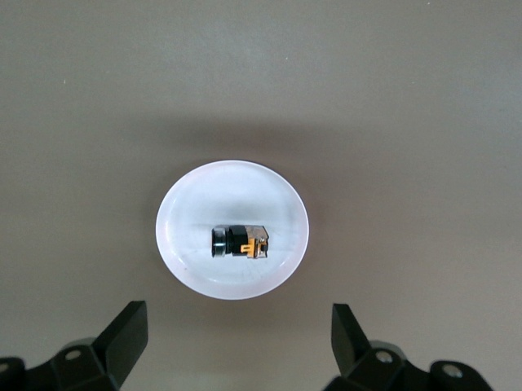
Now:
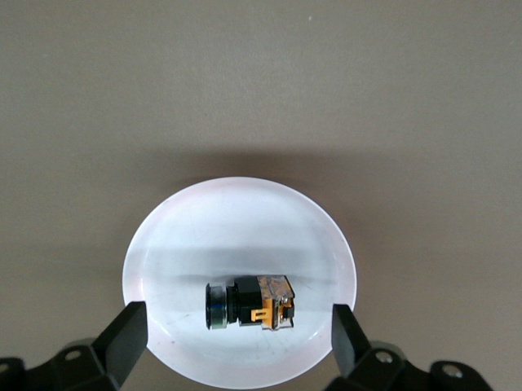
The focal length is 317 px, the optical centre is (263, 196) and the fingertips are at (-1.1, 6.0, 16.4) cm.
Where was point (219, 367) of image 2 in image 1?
[217, 286]
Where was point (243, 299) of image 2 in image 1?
[236, 238]
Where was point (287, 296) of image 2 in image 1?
[264, 237]
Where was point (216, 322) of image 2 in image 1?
[218, 252]
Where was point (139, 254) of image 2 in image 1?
[167, 208]
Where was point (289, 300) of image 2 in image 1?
[265, 240]
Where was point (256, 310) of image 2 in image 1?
[244, 245]
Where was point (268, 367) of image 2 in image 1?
[249, 286]
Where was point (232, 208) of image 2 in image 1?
[230, 180]
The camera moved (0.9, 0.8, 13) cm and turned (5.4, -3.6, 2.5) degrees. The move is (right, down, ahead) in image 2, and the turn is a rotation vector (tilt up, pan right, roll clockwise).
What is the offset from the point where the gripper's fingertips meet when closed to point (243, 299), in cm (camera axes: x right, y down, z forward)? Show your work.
Same point in image 1: (236, 238)
Lens distortion: small
With the camera's turn undone = (236, 238) rotated by (-5.4, 3.6, -2.5) degrees = (258, 269)
Disparity in y = 269 − 299 = -30 px
Pixels from centre = 269 − 196 = 73 px
Depth = (focal length × move down − pixels from centre × move ahead) / disparity = (317 × 0.8 − 73 × 13) / (-30) = (253.6 − 949) / (-30) = -695.4 / (-30) = 23.2 cm
Right of the camera = (x − centre x) × depth / focal length = (243 − 263) × 23.2 / 317 = -1.5 cm
Down from the camera = (y − centre y) × depth / focal length = (299 − 196) × 23.2 / 317 = 7.5 cm
From the fingertips = (right, down, depth) − fingertips = (-1.5, 7.5, 23.2) − (-1.1, 6.0, 16.4) = (-0.4, 1.5, 6.8) cm
If I closed now, would that point be between the fingertips? no
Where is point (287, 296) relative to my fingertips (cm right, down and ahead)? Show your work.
Same point in image 1: (264, 237)
Lens distortion: small
With the camera's turn undone = (264, 237) rotated by (-5.4, 3.6, -2.5) degrees = (287, 267)
Disparity in y = 267 − 296 = -29 px
Pixels from centre = 267 − 196 = 71 px
Depth = (focal length × move down − pixels from centre × move ahead) / disparity = (317 × 0.8 − 71 × 13) / (-29) = (253.6 − 923) / (-29) = -669.4 / (-29) = 23.1 cm
Right of the camera = (x − centre x) × depth / focal length = (287 − 263) × 23.1 / 317 = 1.7 cm
Down from the camera = (y − centre y) × depth / focal length = (296 − 196) × 23.1 / 317 = 7.3 cm
From the fingertips = (right, down, depth) − fingertips = (1.7, 7.3, 23.1) − (-1.1, 6.0, 16.4) = (2.8, 1.3, 6.7) cm
If I closed now, would that point be between the fingertips? no
